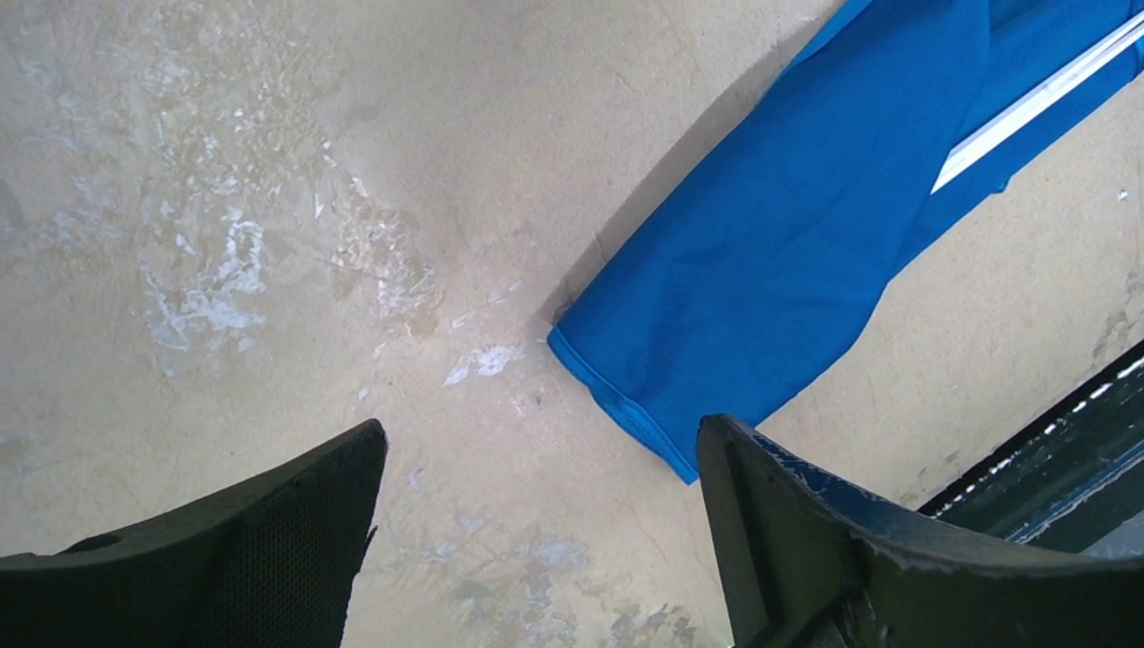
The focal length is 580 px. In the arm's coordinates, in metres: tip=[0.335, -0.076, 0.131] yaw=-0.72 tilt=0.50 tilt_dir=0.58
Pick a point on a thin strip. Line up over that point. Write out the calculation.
Thin strip: pixel (986, 138)
Where the gripper would land: (523, 293)
Offset right in the picture ≈ 0.191 m
Offset up in the picture ≈ 0.067 m
Picture right, in the arm's axes = (cos(yaw), sin(yaw)) = (cos(-0.72), sin(-0.72)) = (0.752, -0.659)
Picture up, in the arm's axes = (-sin(yaw), cos(yaw)) = (0.659, 0.752)
Move = offset right × picture right + offset up × picture up = 0.191 × (0.752, -0.659) + 0.067 × (0.659, 0.752) = (0.188, -0.075) m
New position = tip + move = (0.335, -0.076) + (0.188, -0.075) = (0.523, -0.151) m
Length of the move = √(0.188² + (-0.075)²) = 0.202 m
Lined up to begin with (within 0.02 m)? 0.202 ≥ 0.02, so no
